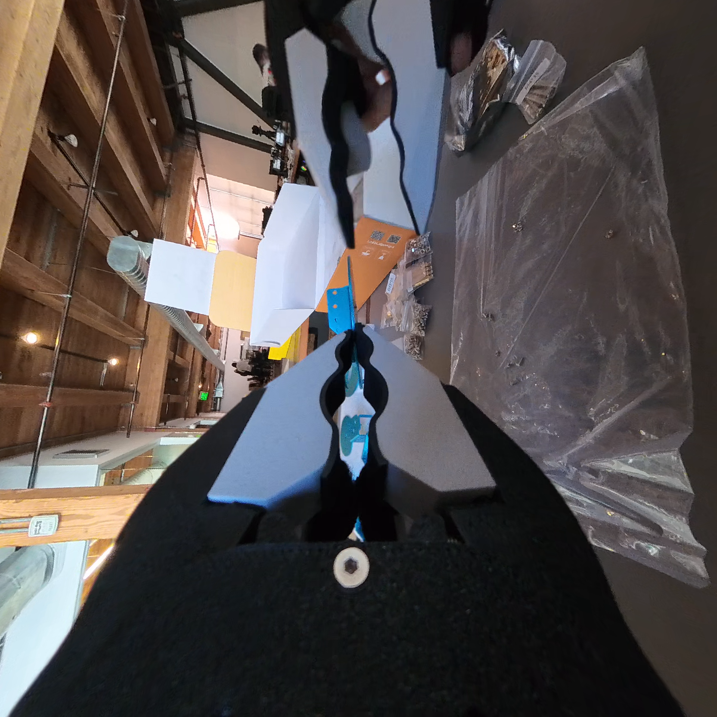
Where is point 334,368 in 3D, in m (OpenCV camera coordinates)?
(-0.008, 0.003, 0.104)

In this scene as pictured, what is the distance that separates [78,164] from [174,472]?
6.271 meters

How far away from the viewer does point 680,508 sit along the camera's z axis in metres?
0.143

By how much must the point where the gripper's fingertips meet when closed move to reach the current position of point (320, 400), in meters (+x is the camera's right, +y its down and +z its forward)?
(-0.011, 0.027, -0.063)

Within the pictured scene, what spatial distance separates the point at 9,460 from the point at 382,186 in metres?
5.000

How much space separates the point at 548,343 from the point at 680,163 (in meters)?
0.112

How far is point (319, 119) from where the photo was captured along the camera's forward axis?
15.6 centimetres

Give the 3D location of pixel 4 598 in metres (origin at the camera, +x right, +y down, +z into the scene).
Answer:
(-2.606, 1.770, 2.216)

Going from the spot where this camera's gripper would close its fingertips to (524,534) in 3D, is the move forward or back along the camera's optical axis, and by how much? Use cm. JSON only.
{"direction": "back", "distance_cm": 9.5}

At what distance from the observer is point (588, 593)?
0.165 ft

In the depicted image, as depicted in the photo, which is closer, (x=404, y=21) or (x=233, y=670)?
(x=233, y=670)

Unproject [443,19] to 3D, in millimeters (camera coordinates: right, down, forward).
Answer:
(33, -133, 118)

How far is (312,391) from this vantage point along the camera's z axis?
0.093 m

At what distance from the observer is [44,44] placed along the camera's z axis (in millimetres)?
2450

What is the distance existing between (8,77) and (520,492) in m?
3.948

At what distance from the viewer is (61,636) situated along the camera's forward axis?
3.011m

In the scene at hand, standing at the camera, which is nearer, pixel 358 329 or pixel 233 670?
pixel 233 670

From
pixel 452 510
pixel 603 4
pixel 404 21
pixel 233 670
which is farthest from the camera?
pixel 603 4

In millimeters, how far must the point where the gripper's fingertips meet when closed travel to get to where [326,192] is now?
82

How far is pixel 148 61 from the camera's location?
192.07 inches

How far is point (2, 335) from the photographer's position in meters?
3.186

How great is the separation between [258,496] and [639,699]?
0.065 metres

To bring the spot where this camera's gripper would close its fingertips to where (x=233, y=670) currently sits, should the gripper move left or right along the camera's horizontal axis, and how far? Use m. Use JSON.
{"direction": "left", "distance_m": 0.016}

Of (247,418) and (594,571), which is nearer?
(594,571)

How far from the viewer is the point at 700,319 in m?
0.144

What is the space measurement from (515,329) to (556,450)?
9.6 cm

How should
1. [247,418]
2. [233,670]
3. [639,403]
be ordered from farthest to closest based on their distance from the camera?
[639,403]
[247,418]
[233,670]
